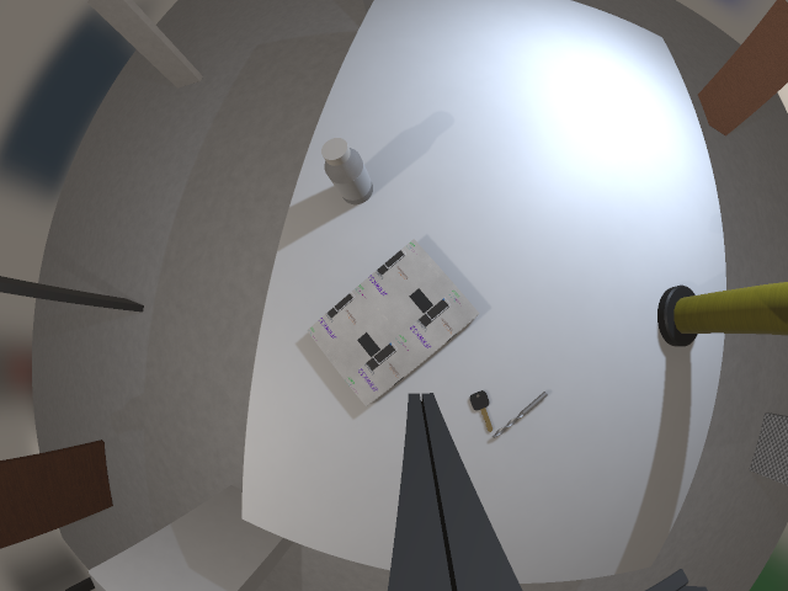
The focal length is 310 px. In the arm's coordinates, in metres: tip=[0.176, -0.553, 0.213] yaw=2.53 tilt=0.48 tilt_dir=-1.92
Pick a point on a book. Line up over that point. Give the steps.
Book: pixel (392, 323)
Going straight down, the gripper lands at: (429, 358)
Offset right in the image ~ -0.043 m
Offset up in the image ~ 0.043 m
Image right, in the arm's axes = (cos(yaw), sin(yaw)) = (cos(2.53), sin(2.53)) = (-0.819, 0.574)
Image up, in the arm's axes = (-sin(yaw), cos(yaw)) = (-0.574, -0.819)
Move = offset right * image right + offset up * image up = -0.043 * (-0.819, 0.574) + 0.043 * (-0.574, -0.819) = (0.011, -0.060) m
Target = tip + move = (0.176, -0.553) + (0.011, -0.060) = (0.187, -0.613) m
Length of the move = sqrt(0.011**2 + (-0.060)**2) = 0.061 m
Lined up before the move (within 0.02 m)? 0.061 >= 0.02, so no
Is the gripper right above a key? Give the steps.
Key: pixel (482, 405)
Going straight down, the gripper lands at: (429, 358)
Offset right in the image ~ 0.066 m
Offset up in the image ~ -0.060 m
Image right, in the arm's axes = (cos(yaw), sin(yaw)) = (cos(2.53), sin(2.53)) = (-0.819, 0.574)
Image up, in the arm's axes = (-sin(yaw), cos(yaw)) = (-0.574, -0.819)
Move = offset right * image right + offset up * image up = 0.066 * (-0.819, 0.574) + (-0.060) * (-0.574, -0.819) = (-0.020, 0.087) m
Target = tip + move = (0.176, -0.553) + (-0.020, 0.087) = (0.156, -0.466) m
Length of the move = sqrt((-0.020)**2 + 0.087**2) = 0.089 m
Lined up (within 0.02 m)? 0.089 >= 0.02, so no
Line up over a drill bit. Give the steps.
Drill bit: pixel (522, 414)
Going straight down, the gripper lands at: (429, 358)
Offset right in the image ~ 0.117 m
Offset up in the image ~ -0.074 m
Image right, in the arm's axes = (cos(yaw), sin(yaw)) = (cos(2.53), sin(2.53)) = (-0.819, 0.574)
Image up, in the arm's axes = (-sin(yaw), cos(yaw)) = (-0.574, -0.819)
Move = offset right * image right + offset up * image up = 0.117 * (-0.819, 0.574) + (-0.074) * (-0.574, -0.819) = (-0.053, 0.128) m
Target = tip + move = (0.176, -0.553) + (-0.053, 0.128) = (0.123, -0.425) m
Length of the move = sqrt((-0.053)**2 + 0.128**2) = 0.139 m
Lined up before the move (within 0.02 m)? 0.139 >= 0.02, so no
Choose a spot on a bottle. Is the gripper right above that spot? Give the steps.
Bottle: pixel (346, 171)
Going straight down, the gripper lands at: (429, 358)
Offset right in the image ~ -0.085 m
Offset up in the image ~ 0.209 m
Image right, in the arm's axes = (cos(yaw), sin(yaw)) = (cos(2.53), sin(2.53)) = (-0.819, 0.574)
Image up, in the arm's axes = (-sin(yaw), cos(yaw)) = (-0.574, -0.819)
Move = offset right * image right + offset up * image up = -0.085 * (-0.819, 0.574) + 0.209 * (-0.574, -0.819) = (-0.050, -0.220) m
Target = tip + move = (0.176, -0.553) + (-0.050, -0.220) = (0.126, -0.773) m
Length of the move = sqrt((-0.050)**2 + (-0.220)**2) = 0.226 m
Lined up (within 0.02 m)? 0.226 >= 0.02, so no
